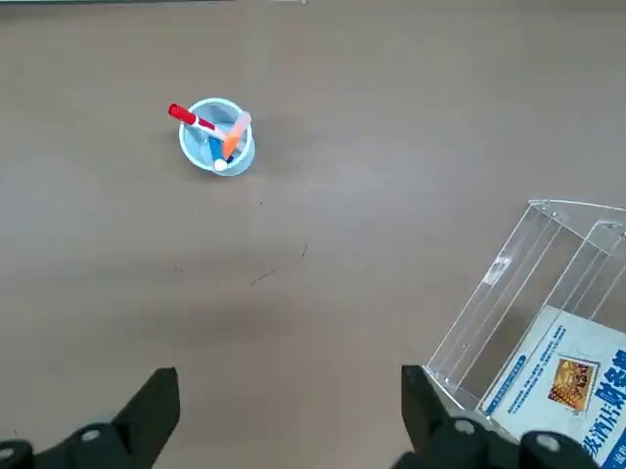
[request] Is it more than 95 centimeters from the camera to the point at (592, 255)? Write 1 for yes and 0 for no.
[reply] 0
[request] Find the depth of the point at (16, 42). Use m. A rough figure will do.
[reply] 0.55 meters or so.
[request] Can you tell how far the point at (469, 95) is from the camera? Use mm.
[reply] Looks like 578 millimeters.
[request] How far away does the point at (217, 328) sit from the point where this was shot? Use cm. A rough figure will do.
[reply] Depth: 58 centimeters.
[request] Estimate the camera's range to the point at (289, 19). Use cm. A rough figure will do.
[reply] The point at (289, 19) sits about 56 centimeters away.
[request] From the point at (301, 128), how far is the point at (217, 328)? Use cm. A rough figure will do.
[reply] Roughly 33 centimeters.
